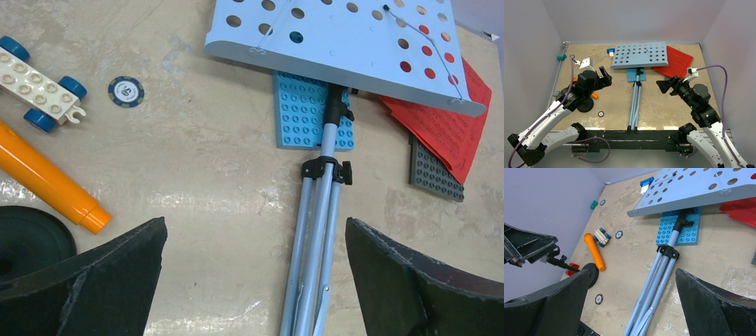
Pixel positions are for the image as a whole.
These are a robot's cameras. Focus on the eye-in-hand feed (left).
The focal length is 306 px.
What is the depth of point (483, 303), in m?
0.05
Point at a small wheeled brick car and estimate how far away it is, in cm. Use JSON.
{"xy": [23, 85], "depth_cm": 30.0}
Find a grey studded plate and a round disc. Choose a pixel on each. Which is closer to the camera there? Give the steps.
Grey studded plate: at (432, 172), depth ≈ 54.5 cm
Round disc: at (125, 90), depth ≈ 36.6 cm
Compare the depths: 36.6 < 54.5
Answer: round disc
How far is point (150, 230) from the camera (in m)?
0.12
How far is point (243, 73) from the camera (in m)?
0.44
